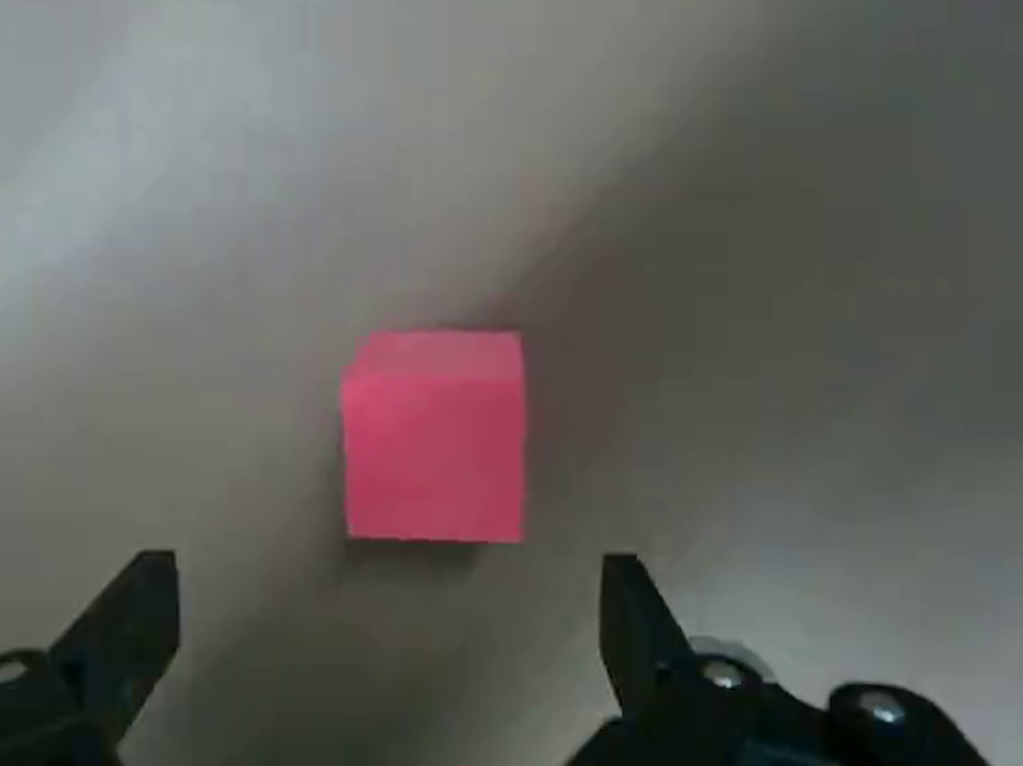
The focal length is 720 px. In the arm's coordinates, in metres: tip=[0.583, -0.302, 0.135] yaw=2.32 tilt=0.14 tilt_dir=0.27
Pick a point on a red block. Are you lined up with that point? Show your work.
Red block: at (435, 423)
Where the gripper would land: (424, 431)
Offset right in the image ≈ 0.003 m
Offset up in the image ≈ 0.002 m
Image right, in the arm's axes = (cos(yaw), sin(yaw)) = (cos(2.32), sin(2.32)) = (-0.681, 0.732)
Image up, in the arm's axes = (-sin(yaw), cos(yaw)) = (-0.732, -0.681)
Move = offset right * image right + offset up * image up = 0.003 * (-0.681, 0.732) + 0.002 * (-0.732, -0.681) = (-0.004, 0.001) m
Target = tip + move = (0.583, -0.302) + (-0.004, 0.001) = (0.579, -0.301) m
Distance to move = sqrt((-0.004)^2 + 0.001^2) = 0.004 m
Lined up (within 0.02 m)? 0.004 < 0.02, so yes
